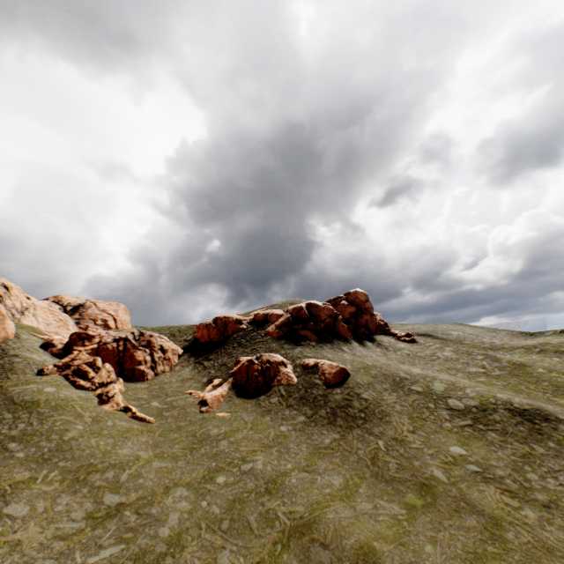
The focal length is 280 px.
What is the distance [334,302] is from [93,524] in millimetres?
39644

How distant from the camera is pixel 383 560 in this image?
1233 cm

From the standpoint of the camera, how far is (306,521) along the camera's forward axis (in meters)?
14.3

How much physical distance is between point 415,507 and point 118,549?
14908 mm

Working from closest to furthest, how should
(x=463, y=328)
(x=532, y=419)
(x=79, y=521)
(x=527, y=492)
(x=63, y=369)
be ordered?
(x=79, y=521), (x=527, y=492), (x=532, y=419), (x=63, y=369), (x=463, y=328)

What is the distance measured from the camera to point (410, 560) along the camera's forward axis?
12.4 metres

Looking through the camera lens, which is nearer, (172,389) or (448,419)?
(448,419)

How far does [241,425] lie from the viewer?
23.4 meters

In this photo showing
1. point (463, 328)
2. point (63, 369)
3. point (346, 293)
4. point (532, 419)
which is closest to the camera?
point (532, 419)

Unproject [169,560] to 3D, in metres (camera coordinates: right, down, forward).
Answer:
(-4.96, 12.30, 12.44)

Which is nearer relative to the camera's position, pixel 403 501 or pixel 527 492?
pixel 403 501

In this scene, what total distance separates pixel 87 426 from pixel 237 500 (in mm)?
11944

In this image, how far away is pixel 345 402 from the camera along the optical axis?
24562 mm

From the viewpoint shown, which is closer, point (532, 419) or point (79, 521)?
point (79, 521)

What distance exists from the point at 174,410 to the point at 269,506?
1356 cm

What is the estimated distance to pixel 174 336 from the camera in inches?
1876

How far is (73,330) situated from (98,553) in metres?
50.6

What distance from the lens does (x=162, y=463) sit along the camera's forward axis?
1828 centimetres

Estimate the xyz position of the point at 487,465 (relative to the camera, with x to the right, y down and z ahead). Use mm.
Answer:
(13613, 12156, 18656)

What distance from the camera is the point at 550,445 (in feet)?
66.8

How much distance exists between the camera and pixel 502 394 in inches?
1028

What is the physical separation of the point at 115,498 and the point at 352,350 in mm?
27948

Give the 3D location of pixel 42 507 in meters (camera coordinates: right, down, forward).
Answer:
(-11.77, 11.07, 13.87)
